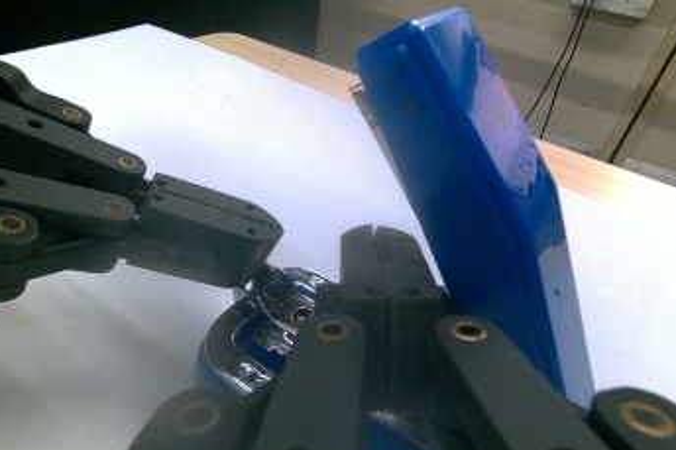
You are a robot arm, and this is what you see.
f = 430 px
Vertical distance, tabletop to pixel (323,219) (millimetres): 0
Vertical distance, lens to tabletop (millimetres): 135
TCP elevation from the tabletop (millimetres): 57
